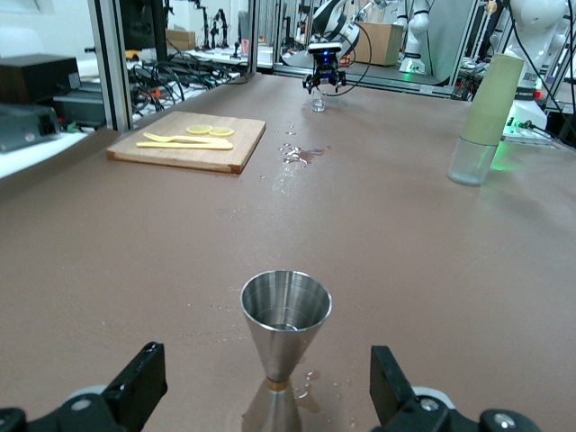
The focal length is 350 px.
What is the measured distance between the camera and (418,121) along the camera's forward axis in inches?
46.11

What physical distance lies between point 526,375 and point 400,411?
10.41 inches

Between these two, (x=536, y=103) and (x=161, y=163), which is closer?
(x=161, y=163)

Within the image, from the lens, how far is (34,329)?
286 mm

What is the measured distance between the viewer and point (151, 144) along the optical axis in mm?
643

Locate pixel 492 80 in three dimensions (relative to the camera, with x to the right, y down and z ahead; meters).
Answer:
(0.350, -0.241, 0.599)

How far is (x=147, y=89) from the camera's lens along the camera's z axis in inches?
42.46

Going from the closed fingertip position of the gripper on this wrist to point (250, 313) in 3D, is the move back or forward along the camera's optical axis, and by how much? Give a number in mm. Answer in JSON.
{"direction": "forward", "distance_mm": 21}

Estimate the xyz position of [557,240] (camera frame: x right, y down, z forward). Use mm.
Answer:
(398, 31, 515)

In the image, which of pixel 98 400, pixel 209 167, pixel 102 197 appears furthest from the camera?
pixel 209 167

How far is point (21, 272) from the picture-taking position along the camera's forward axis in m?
0.344

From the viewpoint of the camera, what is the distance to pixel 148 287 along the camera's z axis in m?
0.343

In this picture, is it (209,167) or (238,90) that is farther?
(238,90)

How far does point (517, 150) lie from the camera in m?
0.961

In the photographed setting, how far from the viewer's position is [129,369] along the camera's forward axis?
0.410ft

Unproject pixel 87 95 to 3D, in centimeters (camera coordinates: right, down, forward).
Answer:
(-45.9, -28.0, 78.0)

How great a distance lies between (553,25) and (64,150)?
1.156m

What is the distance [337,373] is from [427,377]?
7.5 cm

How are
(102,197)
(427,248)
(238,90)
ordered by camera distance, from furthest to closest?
(238,90) > (102,197) > (427,248)

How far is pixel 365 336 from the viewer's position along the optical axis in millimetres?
317

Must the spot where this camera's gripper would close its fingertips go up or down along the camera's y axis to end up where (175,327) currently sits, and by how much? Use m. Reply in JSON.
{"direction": "down", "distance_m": 0.032}

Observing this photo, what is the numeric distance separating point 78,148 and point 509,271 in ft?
2.388

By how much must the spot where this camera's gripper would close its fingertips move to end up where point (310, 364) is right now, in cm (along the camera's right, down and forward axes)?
(2.7, 5.6, 12.1)

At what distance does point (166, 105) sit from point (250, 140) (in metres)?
0.431

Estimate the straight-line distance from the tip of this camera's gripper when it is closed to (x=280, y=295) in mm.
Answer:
39

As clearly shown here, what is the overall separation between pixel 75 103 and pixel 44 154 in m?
0.186

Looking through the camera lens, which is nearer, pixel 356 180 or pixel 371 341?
pixel 371 341
